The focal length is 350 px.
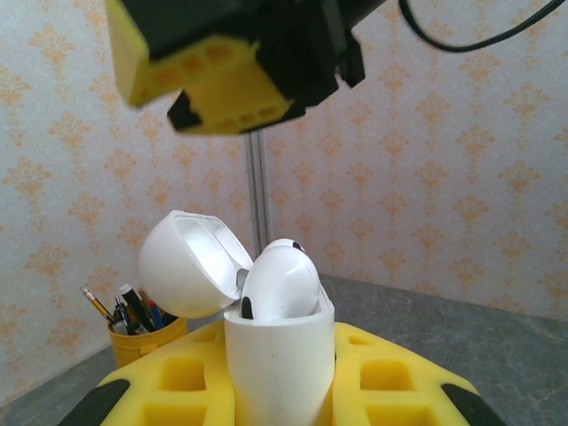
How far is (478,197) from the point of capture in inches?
24.59

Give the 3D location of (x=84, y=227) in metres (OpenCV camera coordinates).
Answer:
(-0.316, 0.022, 0.562)

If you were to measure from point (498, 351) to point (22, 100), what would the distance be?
75.1 centimetres

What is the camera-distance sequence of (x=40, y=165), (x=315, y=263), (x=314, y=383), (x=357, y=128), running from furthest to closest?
1. (x=315, y=263)
2. (x=357, y=128)
3. (x=40, y=165)
4. (x=314, y=383)

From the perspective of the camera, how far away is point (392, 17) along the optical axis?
2.085 feet

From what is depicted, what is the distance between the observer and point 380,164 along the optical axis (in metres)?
0.714

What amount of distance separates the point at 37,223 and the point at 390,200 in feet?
2.040

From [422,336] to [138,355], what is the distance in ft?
1.325

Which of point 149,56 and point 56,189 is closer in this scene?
point 149,56

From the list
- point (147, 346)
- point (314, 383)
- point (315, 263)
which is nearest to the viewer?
point (314, 383)

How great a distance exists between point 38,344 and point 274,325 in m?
0.608

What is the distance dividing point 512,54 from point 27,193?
2.511ft

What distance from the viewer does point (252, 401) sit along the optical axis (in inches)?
2.39

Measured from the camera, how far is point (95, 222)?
1.886ft

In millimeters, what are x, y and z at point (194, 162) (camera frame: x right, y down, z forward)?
(-180, -108, 740)

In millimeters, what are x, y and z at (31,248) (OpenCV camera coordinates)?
(-360, 50, 501)

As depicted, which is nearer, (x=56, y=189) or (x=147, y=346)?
(x=147, y=346)

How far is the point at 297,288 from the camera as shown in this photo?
0.067 metres

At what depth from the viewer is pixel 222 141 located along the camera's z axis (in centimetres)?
80.0

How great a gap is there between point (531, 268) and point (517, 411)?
0.303 meters

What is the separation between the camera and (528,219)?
0.590 meters

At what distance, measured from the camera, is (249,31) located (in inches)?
4.72

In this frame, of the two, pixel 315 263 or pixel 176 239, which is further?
pixel 315 263
